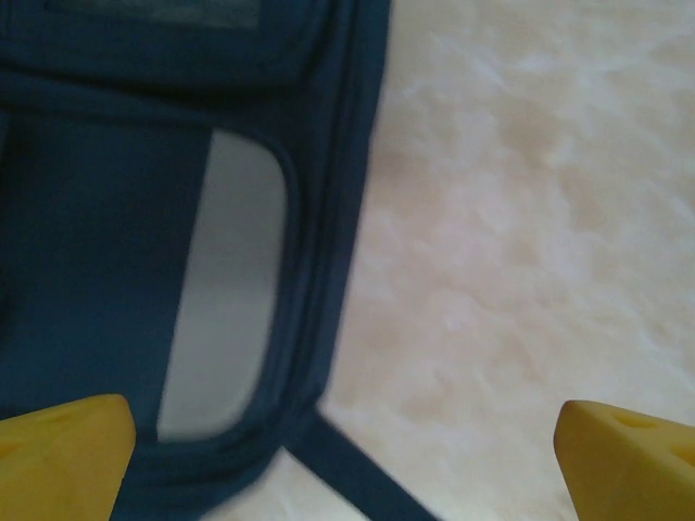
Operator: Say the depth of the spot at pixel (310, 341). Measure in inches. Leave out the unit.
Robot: 8.6
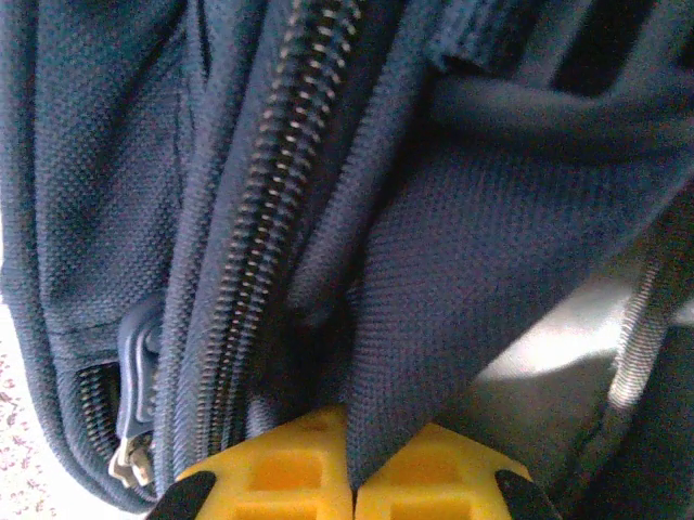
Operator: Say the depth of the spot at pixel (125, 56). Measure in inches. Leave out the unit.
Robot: 3.1
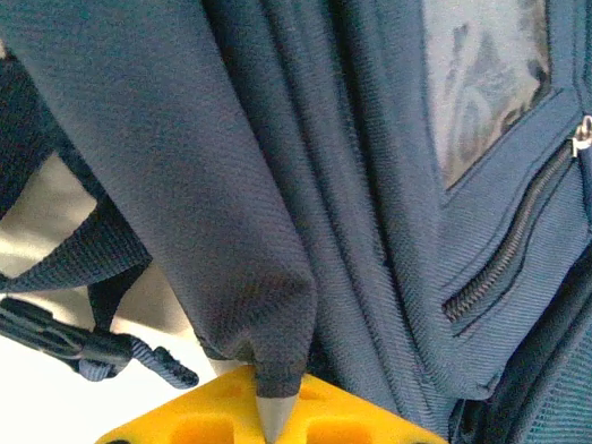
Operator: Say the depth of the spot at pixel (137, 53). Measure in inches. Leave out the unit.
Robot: 2.8
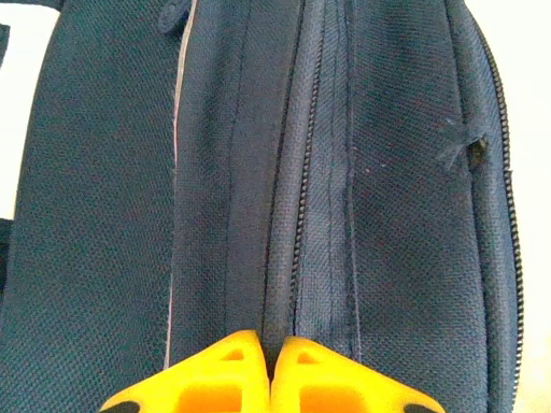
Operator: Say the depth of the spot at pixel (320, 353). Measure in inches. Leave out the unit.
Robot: 3.2
